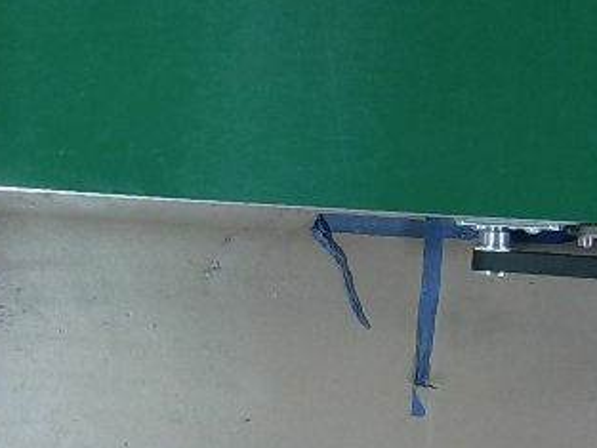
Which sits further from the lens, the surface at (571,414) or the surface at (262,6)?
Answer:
the surface at (571,414)
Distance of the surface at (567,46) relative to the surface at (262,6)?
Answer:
5.5 inches
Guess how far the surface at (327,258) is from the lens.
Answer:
18.7 inches
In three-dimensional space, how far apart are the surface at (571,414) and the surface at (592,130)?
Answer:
6.5 inches
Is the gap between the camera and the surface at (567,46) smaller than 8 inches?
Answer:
no
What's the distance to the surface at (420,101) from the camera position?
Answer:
15.8 inches
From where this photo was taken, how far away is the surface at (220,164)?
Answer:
15.9 inches
